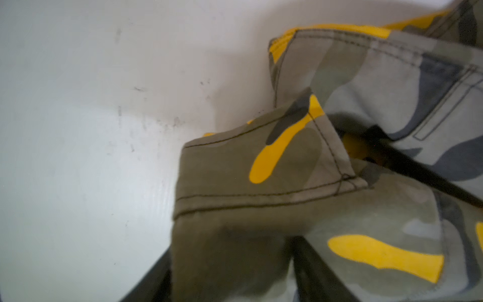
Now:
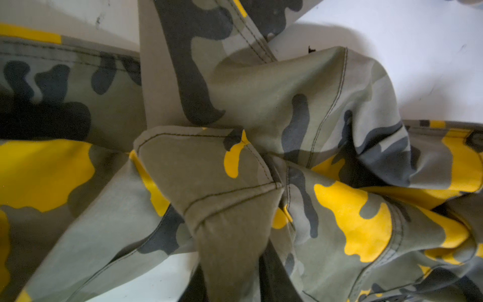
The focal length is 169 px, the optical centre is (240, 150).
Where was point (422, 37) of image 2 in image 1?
out of view
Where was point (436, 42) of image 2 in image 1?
out of view
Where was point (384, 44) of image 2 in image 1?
out of view
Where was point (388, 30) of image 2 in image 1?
out of view
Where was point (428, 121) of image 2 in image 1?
out of view
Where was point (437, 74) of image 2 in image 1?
out of view
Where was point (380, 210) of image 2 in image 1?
out of view
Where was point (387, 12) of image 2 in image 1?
out of view
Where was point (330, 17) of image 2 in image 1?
out of view
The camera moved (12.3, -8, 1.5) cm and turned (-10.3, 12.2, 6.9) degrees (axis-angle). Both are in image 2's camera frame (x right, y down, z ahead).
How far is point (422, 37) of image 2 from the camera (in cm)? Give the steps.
Match in image 1: out of view, so can't triangulate
Depth by eye ≈ 17.1 cm
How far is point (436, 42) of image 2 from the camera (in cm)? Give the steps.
Match in image 1: out of view, so can't triangulate
Depth by eye ≈ 17.7 cm
